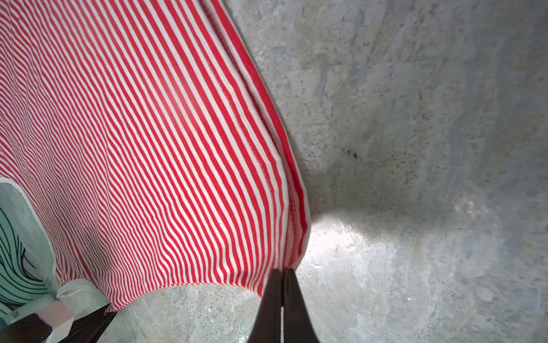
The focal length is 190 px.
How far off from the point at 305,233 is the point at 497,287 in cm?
9.3

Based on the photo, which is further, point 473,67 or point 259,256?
point 259,256

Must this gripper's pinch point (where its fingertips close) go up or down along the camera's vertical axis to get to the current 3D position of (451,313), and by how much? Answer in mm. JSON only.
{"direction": "down", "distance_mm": 21}

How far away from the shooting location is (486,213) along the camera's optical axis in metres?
0.085

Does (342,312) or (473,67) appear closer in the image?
(473,67)

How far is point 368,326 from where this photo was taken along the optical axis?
12.4 cm

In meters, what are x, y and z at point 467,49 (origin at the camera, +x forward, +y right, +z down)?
(0.075, 0.073, -0.044)

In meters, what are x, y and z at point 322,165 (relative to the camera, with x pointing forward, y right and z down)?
(0.111, 0.024, -0.002)

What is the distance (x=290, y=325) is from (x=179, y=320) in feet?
0.797

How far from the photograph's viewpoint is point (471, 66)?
0.076 m

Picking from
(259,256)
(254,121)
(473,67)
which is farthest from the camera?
(259,256)

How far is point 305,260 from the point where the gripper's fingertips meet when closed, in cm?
4.2

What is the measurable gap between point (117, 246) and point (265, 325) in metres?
0.270

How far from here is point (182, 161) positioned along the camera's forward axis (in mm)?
156

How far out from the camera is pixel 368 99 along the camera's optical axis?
0.305 ft

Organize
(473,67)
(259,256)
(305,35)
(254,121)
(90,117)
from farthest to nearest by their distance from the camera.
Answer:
(90,117) → (259,256) → (254,121) → (305,35) → (473,67)

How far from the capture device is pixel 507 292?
0.089 m

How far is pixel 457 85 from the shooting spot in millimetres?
79

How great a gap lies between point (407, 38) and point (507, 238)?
0.092m

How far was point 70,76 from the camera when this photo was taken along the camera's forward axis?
18.8cm

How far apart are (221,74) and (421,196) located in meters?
0.128

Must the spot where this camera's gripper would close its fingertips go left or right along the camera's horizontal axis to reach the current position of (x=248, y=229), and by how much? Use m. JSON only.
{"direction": "left", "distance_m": 0.023}

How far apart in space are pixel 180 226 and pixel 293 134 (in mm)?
138

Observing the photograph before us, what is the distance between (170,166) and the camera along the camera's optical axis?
0.163m

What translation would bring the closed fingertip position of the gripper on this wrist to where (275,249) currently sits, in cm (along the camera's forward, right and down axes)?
(4.1, -0.3, 0.3)

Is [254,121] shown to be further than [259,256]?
No

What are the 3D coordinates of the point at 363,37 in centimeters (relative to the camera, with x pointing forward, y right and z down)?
(8.8, 3.8, -5.6)
